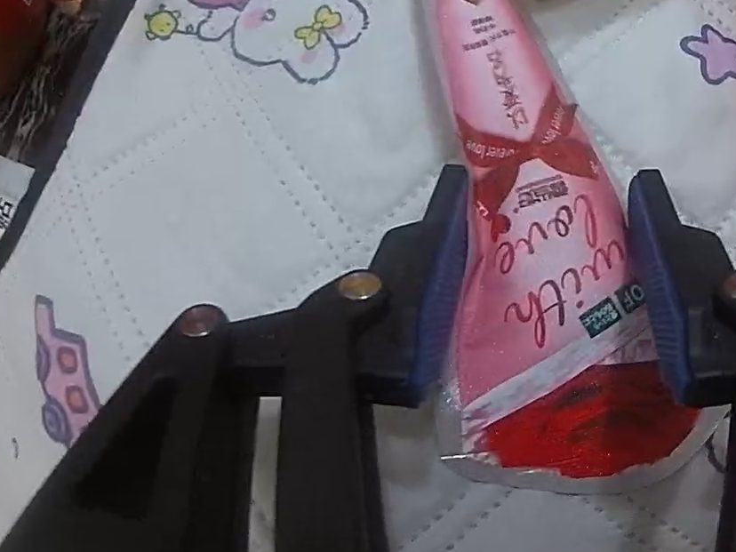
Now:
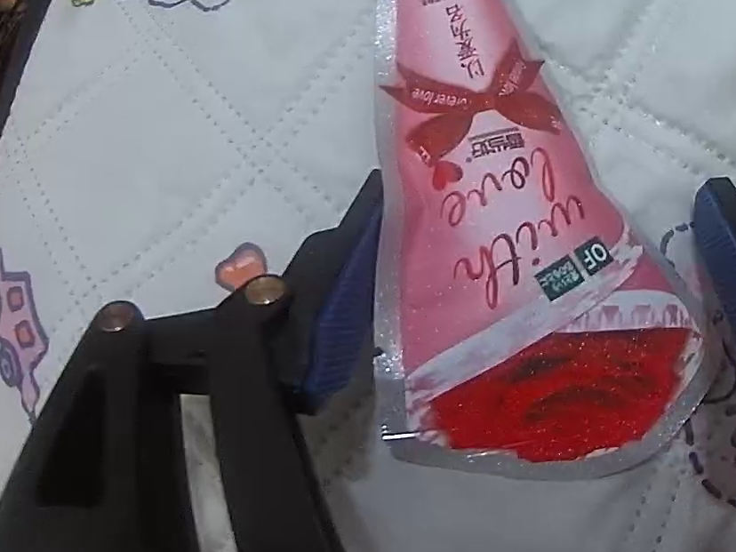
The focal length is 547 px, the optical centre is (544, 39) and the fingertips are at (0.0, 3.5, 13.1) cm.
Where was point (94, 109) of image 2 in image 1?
[165, 166]
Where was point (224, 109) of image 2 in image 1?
[316, 200]
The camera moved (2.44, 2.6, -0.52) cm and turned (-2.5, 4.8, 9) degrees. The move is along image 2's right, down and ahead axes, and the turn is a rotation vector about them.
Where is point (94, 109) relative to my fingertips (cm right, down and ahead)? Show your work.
Match in image 1: (165, 166)
Lens distortion: too large to triangulate
Depth by eye: about 12.1 cm
Right of the camera: about -13.4 cm
Down from the camera: about 2.1 cm
Offset = (right, down, depth) - fingertips = (-13.4, 2.1, 12.1) - (0.0, 3.5, 13.1) = (-13.4, -1.4, -1.0) cm
Is that point where the fingertips would close? no
